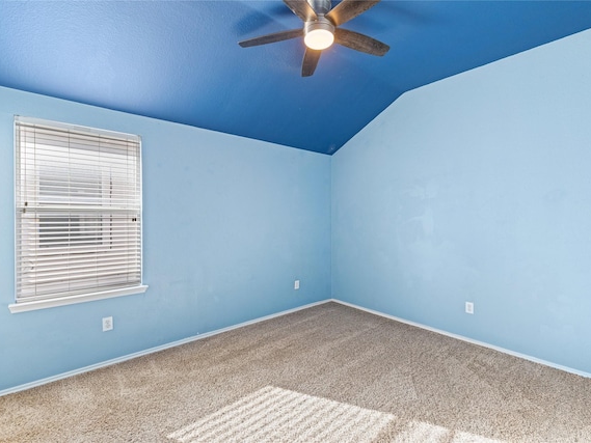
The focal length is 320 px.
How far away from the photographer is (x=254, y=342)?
3027mm

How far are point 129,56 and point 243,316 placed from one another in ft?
8.52

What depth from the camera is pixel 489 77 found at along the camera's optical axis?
9.11 feet

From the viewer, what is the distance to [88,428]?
6.10ft

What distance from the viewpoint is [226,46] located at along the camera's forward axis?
229 cm

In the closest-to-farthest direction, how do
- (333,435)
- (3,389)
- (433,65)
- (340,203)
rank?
(333,435)
(3,389)
(433,65)
(340,203)

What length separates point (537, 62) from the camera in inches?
98.3

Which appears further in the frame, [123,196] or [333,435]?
[123,196]

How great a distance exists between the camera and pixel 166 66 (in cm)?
234

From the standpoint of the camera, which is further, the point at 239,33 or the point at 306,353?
the point at 306,353

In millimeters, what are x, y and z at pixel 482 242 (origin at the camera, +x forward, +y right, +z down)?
(2852, 1727, 192)

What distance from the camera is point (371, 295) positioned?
3.84m

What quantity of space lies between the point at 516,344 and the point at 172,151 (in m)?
3.49

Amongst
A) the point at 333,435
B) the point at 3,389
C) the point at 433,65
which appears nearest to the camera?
the point at 333,435

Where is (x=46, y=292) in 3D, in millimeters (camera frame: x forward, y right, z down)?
(2381, -1822, 518)

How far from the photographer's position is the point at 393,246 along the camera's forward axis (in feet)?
11.7

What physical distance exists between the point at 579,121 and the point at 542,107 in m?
0.28

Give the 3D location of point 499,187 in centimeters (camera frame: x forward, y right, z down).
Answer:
(273, 181, -30)

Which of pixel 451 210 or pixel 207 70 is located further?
pixel 451 210

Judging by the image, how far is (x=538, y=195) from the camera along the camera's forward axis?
250 cm

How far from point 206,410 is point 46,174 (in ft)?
6.59

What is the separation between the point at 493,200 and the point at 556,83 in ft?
3.29

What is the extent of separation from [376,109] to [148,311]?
314 cm
